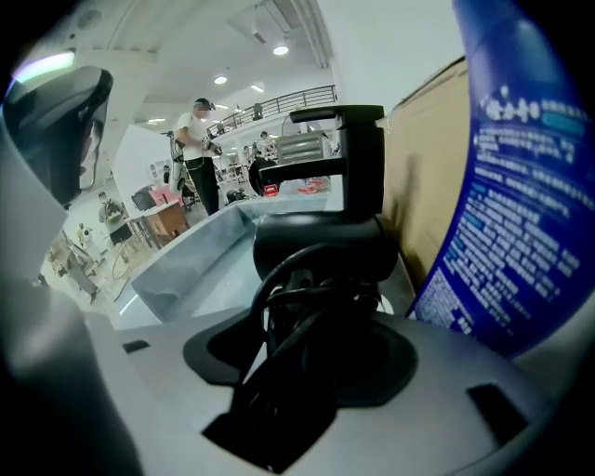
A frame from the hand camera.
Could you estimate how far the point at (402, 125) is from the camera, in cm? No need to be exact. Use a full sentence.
Measured from the camera, the point at (402, 125) is 16 centimeters away.
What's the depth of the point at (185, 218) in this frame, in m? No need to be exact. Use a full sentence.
In camera coordinates, the point at (185, 218) has a depth of 1.82 meters.
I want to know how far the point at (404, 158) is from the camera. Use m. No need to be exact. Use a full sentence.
The camera sees the point at (404, 158) at a depth of 0.17 meters.
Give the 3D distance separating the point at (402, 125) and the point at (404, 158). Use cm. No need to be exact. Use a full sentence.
Taking depth into account, the point at (402, 125) and the point at (404, 158) are 6 centimeters apart.
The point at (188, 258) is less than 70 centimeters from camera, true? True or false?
true
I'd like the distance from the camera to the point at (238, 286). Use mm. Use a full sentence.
From the viewpoint of this photo, the point at (238, 286) is 307 millimeters away.
